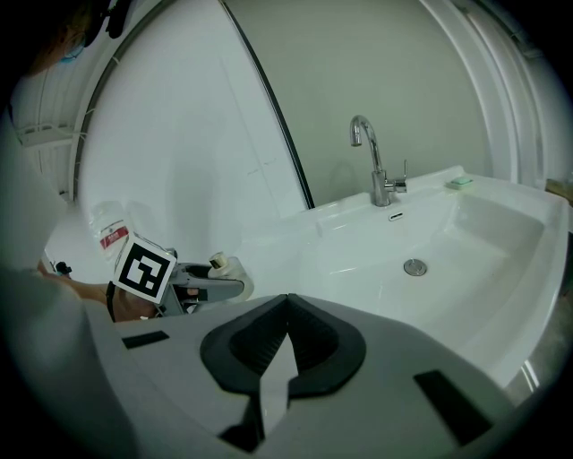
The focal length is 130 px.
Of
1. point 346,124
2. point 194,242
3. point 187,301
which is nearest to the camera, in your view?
point 187,301

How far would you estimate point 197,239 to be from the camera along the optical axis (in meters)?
0.59

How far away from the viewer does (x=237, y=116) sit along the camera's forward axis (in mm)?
373

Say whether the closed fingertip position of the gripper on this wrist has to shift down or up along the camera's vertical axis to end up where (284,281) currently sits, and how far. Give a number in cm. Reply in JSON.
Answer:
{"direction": "down", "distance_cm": 6.1}

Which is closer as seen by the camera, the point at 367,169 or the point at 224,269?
the point at 224,269

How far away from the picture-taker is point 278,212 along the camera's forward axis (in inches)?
19.11

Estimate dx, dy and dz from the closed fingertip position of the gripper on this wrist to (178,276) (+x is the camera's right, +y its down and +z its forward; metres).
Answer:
(-0.156, 0.020, 0.058)

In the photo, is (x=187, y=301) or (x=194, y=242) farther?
(x=194, y=242)

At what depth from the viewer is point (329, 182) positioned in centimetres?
55.3

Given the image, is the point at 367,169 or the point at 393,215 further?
the point at 367,169

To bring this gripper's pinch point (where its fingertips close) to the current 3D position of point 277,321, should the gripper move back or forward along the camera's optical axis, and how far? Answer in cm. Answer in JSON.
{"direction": "back", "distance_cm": 2.0}

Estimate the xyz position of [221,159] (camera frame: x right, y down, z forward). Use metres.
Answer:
(-0.242, -0.254, 0.439)

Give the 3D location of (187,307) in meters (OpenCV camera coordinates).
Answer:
(-0.163, 0.131, 0.173)

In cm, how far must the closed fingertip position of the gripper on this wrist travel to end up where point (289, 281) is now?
18.1

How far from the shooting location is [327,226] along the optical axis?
398 millimetres

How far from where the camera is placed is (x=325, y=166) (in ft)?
1.74

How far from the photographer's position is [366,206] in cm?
41.1

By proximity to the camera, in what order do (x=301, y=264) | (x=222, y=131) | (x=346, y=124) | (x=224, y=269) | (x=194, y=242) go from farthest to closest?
(x=194, y=242)
(x=346, y=124)
(x=222, y=131)
(x=301, y=264)
(x=224, y=269)

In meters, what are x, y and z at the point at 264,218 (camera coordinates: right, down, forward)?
(-0.086, -0.037, 0.502)

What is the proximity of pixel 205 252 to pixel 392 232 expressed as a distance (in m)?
0.78

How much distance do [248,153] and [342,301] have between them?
53.1cm

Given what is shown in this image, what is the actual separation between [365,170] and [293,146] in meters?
0.33

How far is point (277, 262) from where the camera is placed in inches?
13.55

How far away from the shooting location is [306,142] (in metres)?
0.50

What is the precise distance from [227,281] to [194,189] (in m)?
0.48

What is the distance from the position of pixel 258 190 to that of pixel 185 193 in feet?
1.15

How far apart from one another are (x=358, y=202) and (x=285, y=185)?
256 mm
